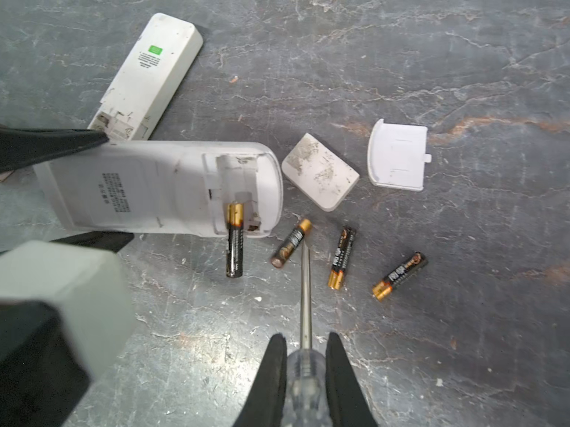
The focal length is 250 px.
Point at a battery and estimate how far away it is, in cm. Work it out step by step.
Location: (417, 260)
Endpoints: (374, 295), (424, 255)
Apparent span = √((424 - 374)² + (295 - 255)²) = 64 px
True span ≈ 4.3 cm
Distance = focal length · true span / apparent span = 250 · 4.3 / 64 = 16.8 cm
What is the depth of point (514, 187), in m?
0.178
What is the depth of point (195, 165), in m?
0.140
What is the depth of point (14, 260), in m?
0.065
